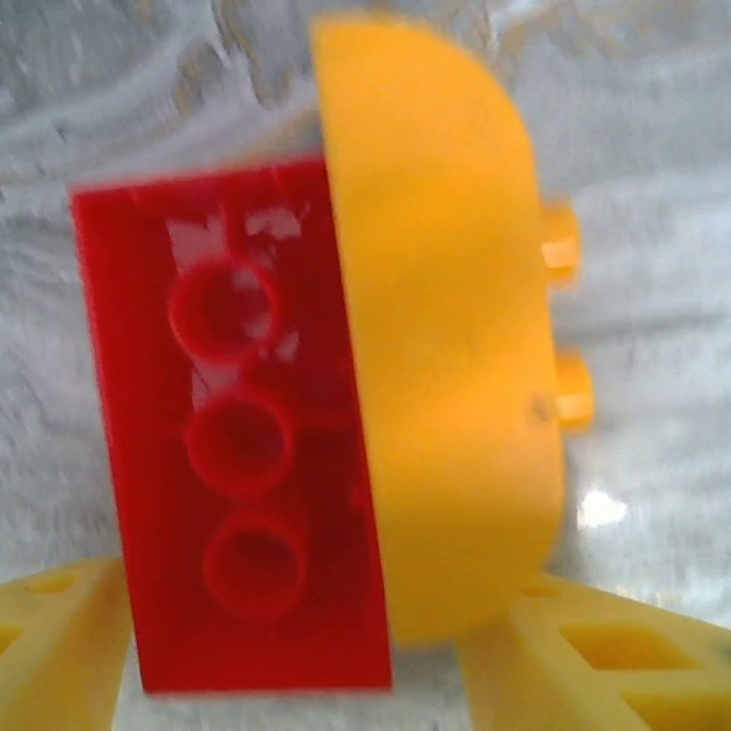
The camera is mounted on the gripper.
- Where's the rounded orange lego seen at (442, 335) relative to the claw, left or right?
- right
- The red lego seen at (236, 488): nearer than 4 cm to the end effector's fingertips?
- yes
